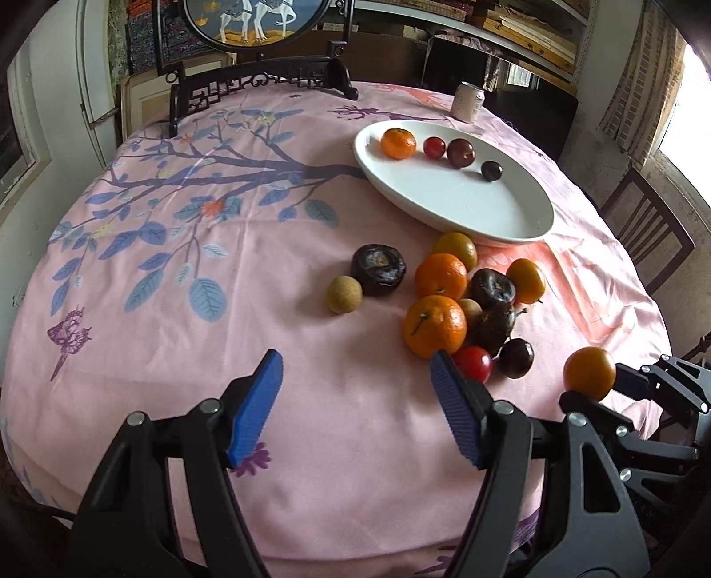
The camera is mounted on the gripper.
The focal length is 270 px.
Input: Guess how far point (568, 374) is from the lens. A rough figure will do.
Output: about 12 centimetres
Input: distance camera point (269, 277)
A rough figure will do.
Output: about 20 centimetres
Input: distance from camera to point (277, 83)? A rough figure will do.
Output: about 50 centimetres
